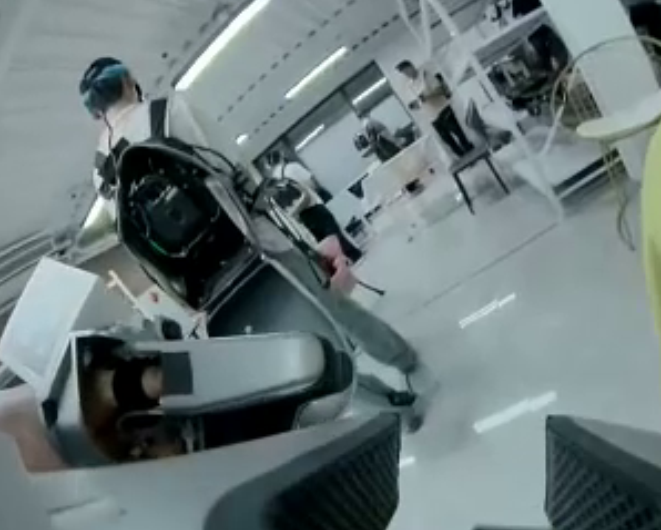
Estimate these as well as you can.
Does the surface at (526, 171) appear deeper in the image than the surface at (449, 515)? yes
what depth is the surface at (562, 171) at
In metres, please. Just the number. 1.53
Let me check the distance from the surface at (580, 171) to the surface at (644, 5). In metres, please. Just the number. 1.55
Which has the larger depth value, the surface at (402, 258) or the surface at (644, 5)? surface at (402, 258)
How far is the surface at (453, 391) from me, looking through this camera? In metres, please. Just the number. 1.18
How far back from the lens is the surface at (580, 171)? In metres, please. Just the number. 1.41
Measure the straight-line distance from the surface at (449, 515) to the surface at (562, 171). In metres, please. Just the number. 1.77
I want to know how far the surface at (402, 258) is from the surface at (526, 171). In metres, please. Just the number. 1.35
